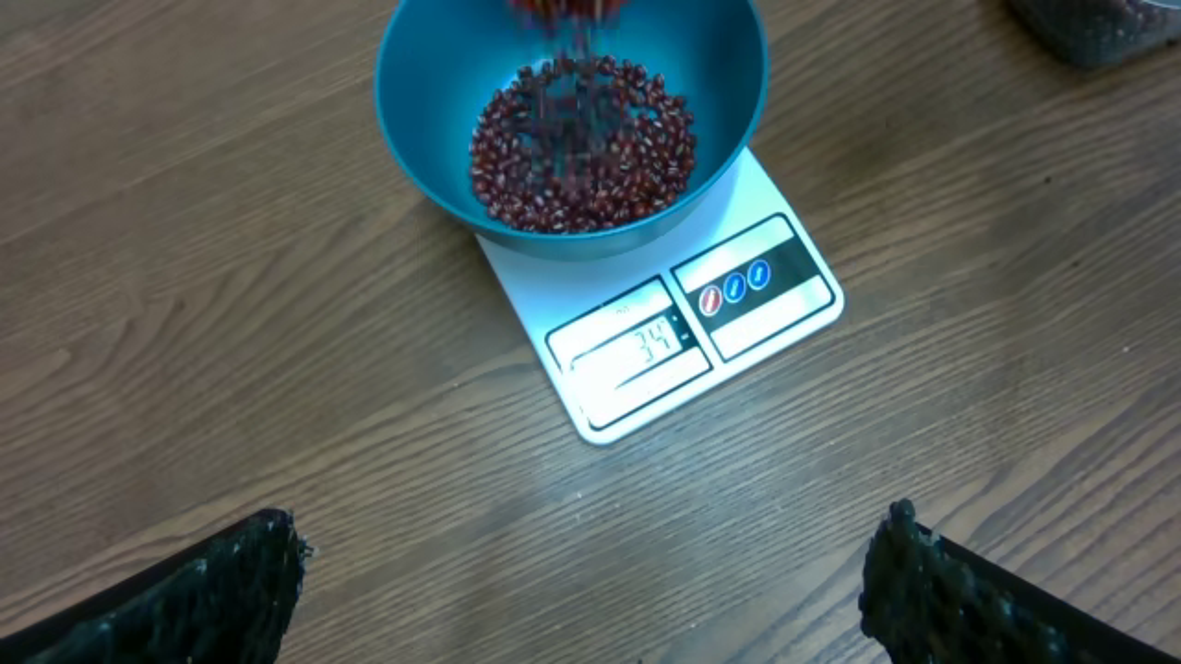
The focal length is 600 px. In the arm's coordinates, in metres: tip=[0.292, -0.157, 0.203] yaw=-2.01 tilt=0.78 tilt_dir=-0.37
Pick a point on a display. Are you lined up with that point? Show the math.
Display: pixel (637, 345)
Going straight down, the gripper lands at: (617, 536)
Offset right in the image ≈ 0.011 m
Offset up in the image ≈ 0.091 m
Image right, in the arm's axes = (cos(yaw), sin(yaw)) = (cos(-2.01), sin(-2.01)) = (-0.425, -0.905)
Image up, in the arm's axes = (-sin(yaw), cos(yaw)) = (0.905, -0.425)
Move = offset right · image right + offset up · image up = 0.011 · (-0.425, -0.905) + 0.091 · (0.905, -0.425) = (0.078, -0.049) m
Goal = tip + move = (0.292, -0.157) + (0.078, -0.049) = (0.370, -0.206) m
Distance to move = √(0.078² + (-0.049)²) = 0.092 m
Lined up (within 0.02 m)? 0.092 ≥ 0.02, so no
